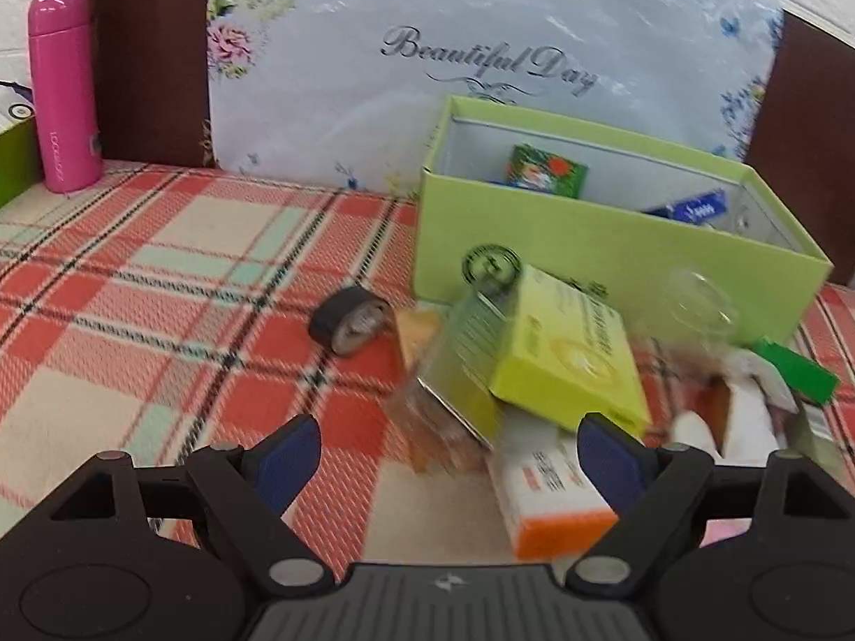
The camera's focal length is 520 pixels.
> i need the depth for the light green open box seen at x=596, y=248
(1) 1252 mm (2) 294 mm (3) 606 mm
2
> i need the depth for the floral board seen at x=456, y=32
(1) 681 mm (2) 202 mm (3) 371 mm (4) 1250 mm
3
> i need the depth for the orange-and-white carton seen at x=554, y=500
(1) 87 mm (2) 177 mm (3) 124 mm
2
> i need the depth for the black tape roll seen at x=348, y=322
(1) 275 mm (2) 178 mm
1
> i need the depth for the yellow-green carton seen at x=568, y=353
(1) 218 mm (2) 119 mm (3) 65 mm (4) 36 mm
1
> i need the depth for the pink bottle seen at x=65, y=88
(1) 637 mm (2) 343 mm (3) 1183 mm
2
